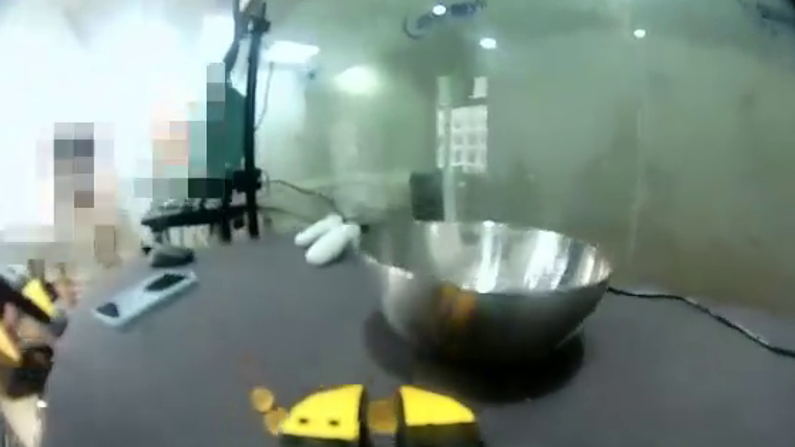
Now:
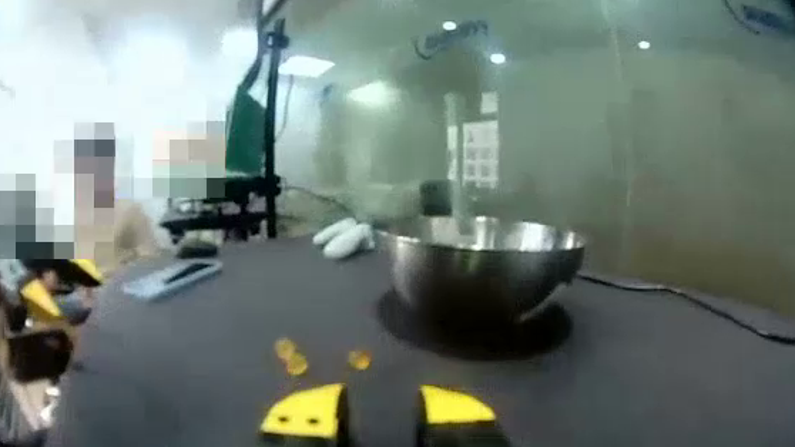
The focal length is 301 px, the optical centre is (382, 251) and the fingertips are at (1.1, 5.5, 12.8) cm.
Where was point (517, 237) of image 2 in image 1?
[527, 248]
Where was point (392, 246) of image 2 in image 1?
[382, 277]
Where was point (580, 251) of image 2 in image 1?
[604, 284]
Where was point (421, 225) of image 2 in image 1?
[413, 238]
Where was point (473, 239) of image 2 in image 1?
[476, 253]
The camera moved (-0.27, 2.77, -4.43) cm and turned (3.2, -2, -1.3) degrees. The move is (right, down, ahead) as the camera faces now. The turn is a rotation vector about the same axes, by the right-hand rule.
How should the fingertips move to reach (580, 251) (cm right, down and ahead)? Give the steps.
In image 1: (604, 284)
Lens distortion: too large to triangulate
Depth ~ 19.0 cm
Right of the camera ~ 14.8 cm
Down from the camera ~ 0.0 cm
From the fingertips = (right, down, depth) - fingertips = (14.8, 0.0, 19.0) - (1.1, 5.5, 12.8) = (13.7, -5.5, 6.2) cm
If I closed now, would that point be between the fingertips? no
